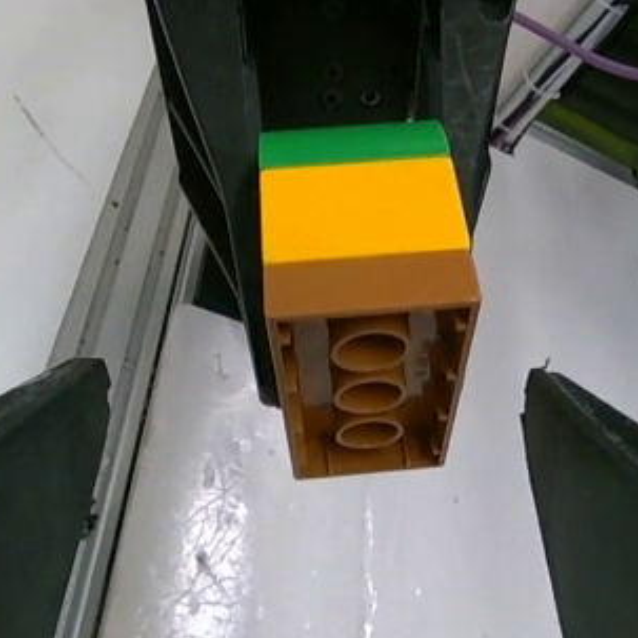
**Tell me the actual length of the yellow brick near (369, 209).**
3.2 cm

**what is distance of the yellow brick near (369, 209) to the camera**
13.4 cm

